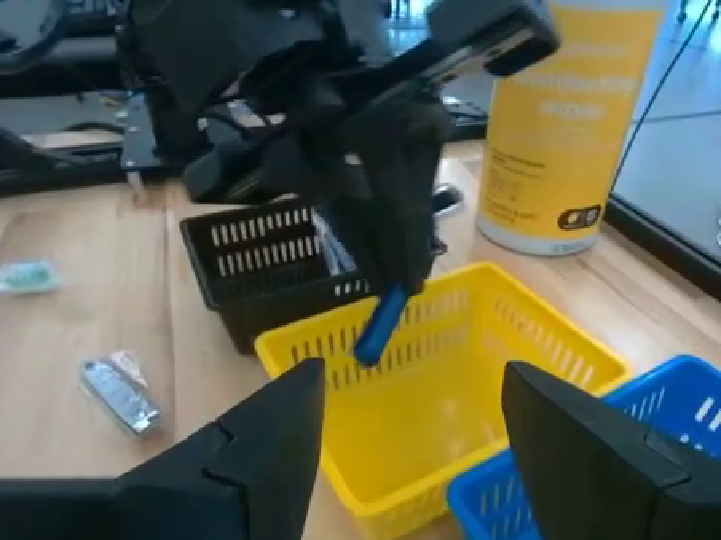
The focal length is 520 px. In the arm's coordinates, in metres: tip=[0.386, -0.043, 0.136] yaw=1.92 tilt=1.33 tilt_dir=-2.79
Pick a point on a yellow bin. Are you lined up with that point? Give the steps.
Yellow bin: pixel (426, 383)
Where the gripper would land if it went straight down: below the image
Offset right in the image ≈ 0.019 m
Offset up in the image ≈ 0.146 m
Image right, in the arm's axes = (cos(yaw), sin(yaw)) = (cos(1.92), sin(1.92)) = (-0.342, 0.940)
Image up, in the arm's axes = (-sin(yaw), cos(yaw)) = (-0.940, -0.342)
Move = offset right × image right + offset up × image up = 0.019 × (-0.342, 0.940) + 0.146 × (-0.940, -0.342) = (-0.144, -0.032) m
New position = tip + move = (0.386, -0.043) + (-0.144, -0.032) = (0.242, -0.075) m
Length of the move = √((-0.144)² + (-0.032)²) = 0.148 m
Lined up (within 0.02 m)? 0.148 ≥ 0.02, so no
